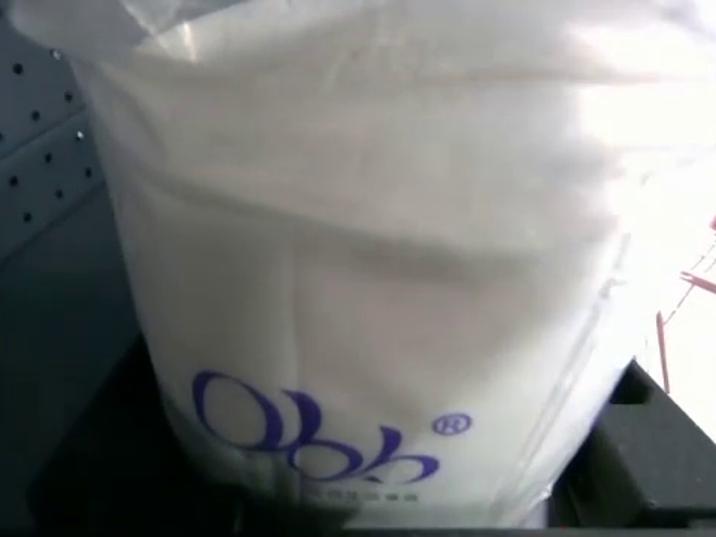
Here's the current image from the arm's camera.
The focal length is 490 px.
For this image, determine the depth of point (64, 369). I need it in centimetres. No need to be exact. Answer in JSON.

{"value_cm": 23}

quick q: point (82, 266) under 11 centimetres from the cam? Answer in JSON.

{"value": false}

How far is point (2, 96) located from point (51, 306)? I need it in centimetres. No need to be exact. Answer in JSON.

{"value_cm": 11}

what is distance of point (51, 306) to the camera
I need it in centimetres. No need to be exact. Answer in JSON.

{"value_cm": 25}

